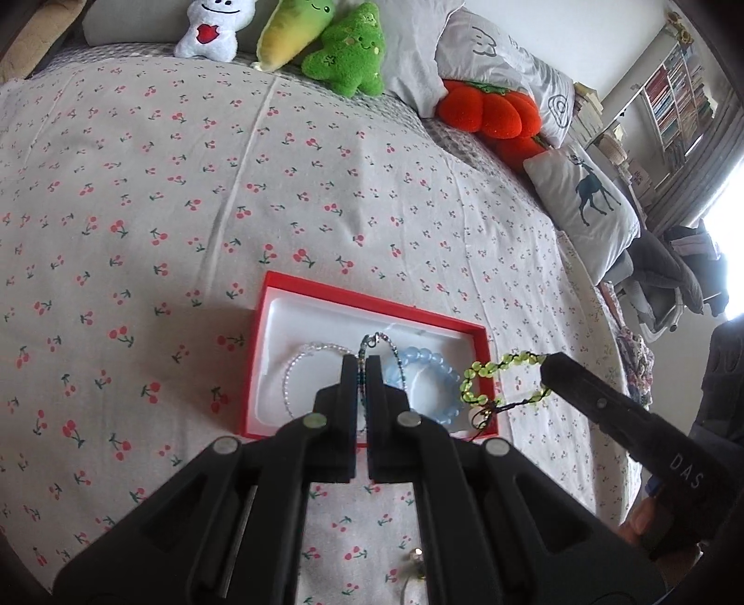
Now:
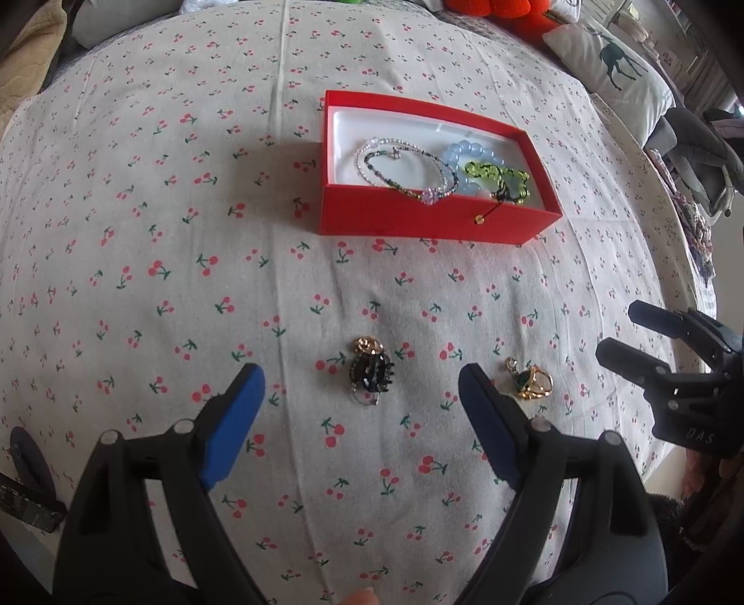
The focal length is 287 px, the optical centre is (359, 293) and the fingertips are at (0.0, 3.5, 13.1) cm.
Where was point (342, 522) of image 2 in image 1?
out of view
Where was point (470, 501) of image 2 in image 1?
out of view
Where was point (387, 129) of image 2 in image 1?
[330, 325]
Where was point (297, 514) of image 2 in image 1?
out of view
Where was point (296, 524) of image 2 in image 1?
out of view
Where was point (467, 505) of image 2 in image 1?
out of view
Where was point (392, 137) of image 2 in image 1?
[333, 341]
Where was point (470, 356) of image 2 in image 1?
[375, 555]
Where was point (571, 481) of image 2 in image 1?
out of view
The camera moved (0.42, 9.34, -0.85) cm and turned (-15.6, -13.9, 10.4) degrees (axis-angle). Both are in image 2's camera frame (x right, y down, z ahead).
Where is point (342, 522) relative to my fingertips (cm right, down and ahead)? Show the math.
In image 1: out of view, so can't triangulate
Estimated depth ≈ 12.7 cm
Right of the camera ≈ -1.0 cm
Down from the camera ≈ 13.4 cm
Offset = (right, down, depth) - fingertips = (-1.0, 13.4, 12.7) - (0.0, 3.5, 13.1) = (-1.0, 9.9, -0.4) cm
Between the fingers? no
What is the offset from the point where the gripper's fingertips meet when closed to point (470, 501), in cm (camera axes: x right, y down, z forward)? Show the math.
In image 1: out of view, so can't triangulate
Estimated depth ≈ 14.0 cm
Right of the camera ≈ 7.2 cm
Down from the camera ≈ 13.6 cm
Offset = (right, down, depth) - fingertips = (7.2, 13.6, 14.0) - (0.0, 3.5, 13.1) = (7.2, 10.1, 0.9) cm
Between the fingers? no
